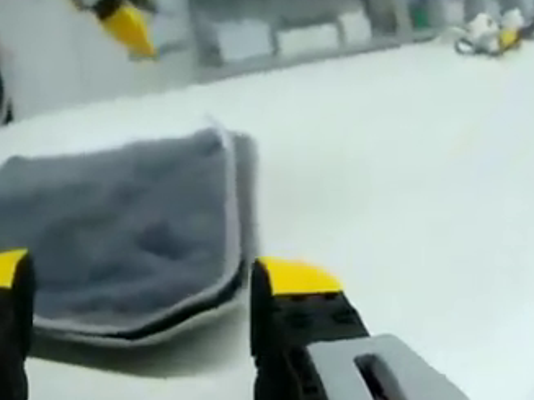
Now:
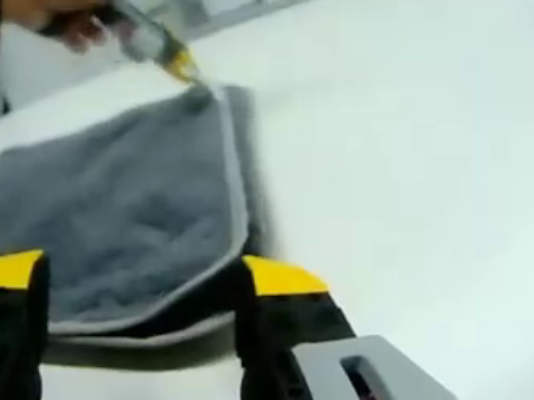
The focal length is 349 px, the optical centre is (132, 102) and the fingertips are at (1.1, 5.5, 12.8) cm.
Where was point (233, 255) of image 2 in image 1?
[225, 283]
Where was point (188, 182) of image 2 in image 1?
[187, 211]
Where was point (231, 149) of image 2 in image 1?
[230, 189]
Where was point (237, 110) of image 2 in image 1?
[240, 154]
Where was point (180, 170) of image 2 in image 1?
[180, 200]
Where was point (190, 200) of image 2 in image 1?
[188, 227]
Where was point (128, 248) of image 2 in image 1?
[126, 263]
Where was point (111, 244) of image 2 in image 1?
[110, 257]
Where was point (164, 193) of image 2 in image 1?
[164, 218]
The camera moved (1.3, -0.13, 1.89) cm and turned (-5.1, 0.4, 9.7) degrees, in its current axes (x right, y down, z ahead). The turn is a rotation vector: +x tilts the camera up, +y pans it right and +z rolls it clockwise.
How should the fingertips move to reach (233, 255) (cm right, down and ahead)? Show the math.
Same point in image 1: (225, 283)
Lens distortion: too large to triangulate
Depth by eye ~ 12.2 cm
Right of the camera ~ 3.9 cm
Down from the camera ~ 5.9 cm
Offset = (right, down, depth) - fingertips = (3.9, 5.9, 12.2) - (1.1, 5.5, 12.8) = (2.8, 0.4, -0.6) cm
Would the fingertips close on that exact spot? maybe
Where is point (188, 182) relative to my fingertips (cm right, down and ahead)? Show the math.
Same point in image 1: (187, 211)
Lens distortion: too large to triangulate
Depth by eye ~ 21.6 cm
Right of the camera ~ 3.6 cm
Down from the camera ~ 5.1 cm
Offset = (right, down, depth) - fingertips = (3.6, 5.1, 21.6) - (1.1, 5.5, 12.8) = (2.5, -0.4, 8.8) cm
Would the fingertips close on that exact spot? no
